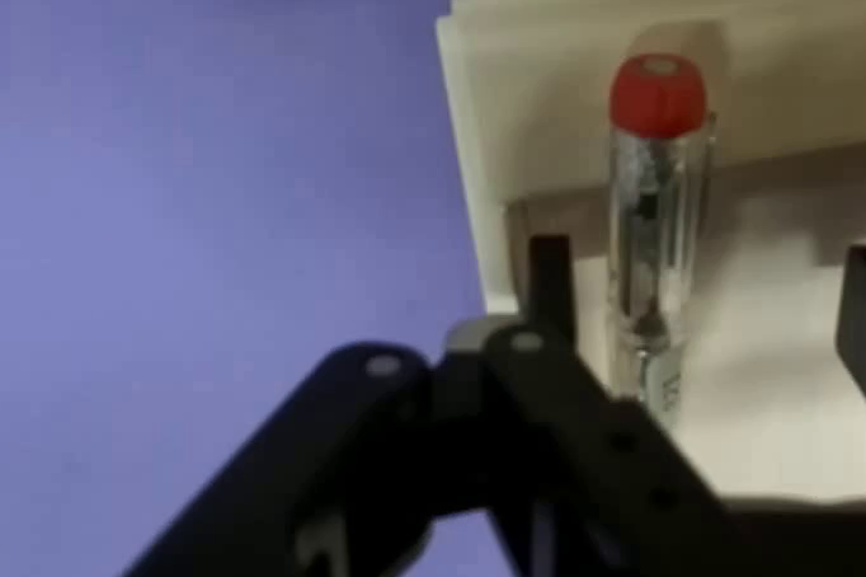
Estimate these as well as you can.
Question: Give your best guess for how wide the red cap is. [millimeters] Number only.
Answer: 15

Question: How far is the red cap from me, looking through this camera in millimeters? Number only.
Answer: 149

